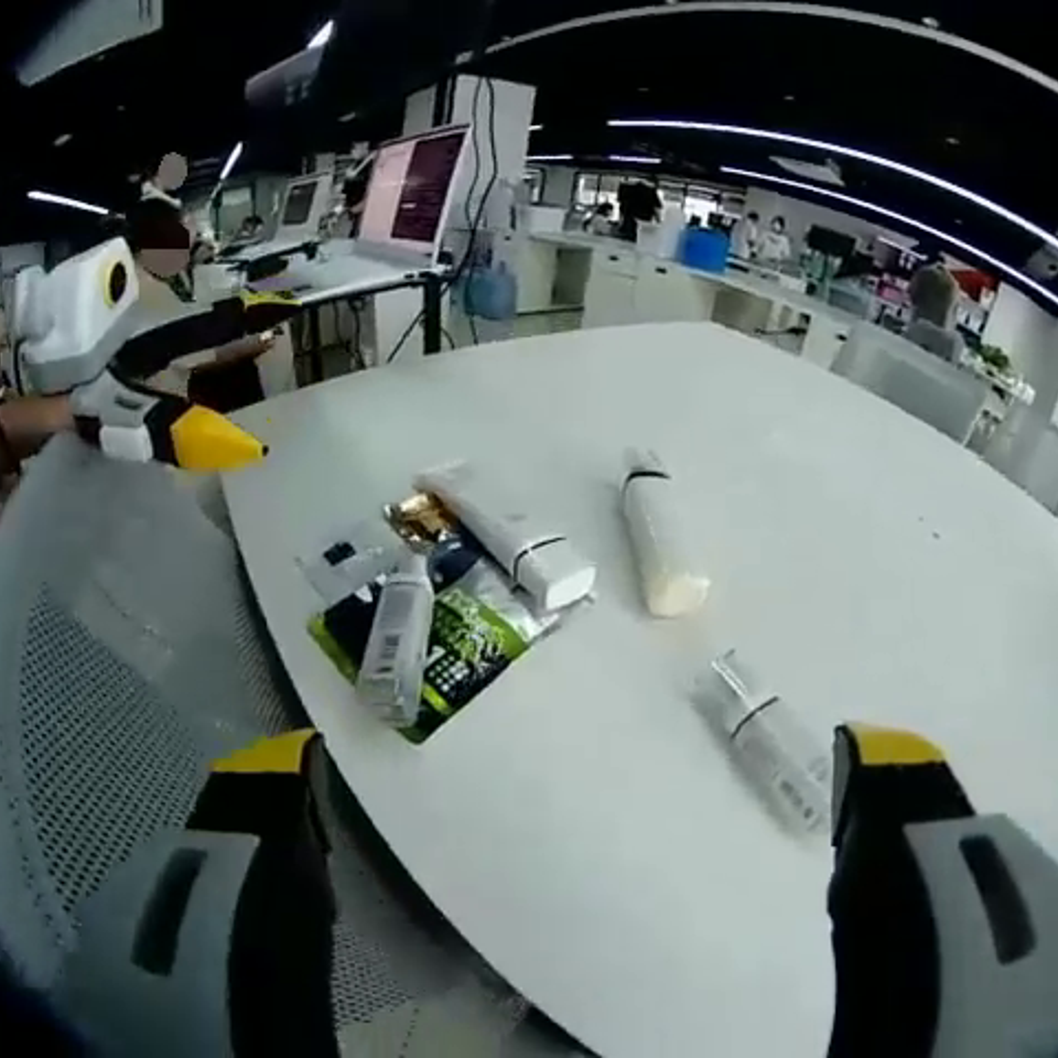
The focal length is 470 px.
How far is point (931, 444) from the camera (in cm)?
72.6
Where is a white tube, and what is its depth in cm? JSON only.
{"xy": [532, 552], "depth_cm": 29.7}
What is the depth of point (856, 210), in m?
3.699
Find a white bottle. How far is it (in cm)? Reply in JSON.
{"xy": [395, 651], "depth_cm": 21.5}
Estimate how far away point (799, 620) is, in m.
0.318
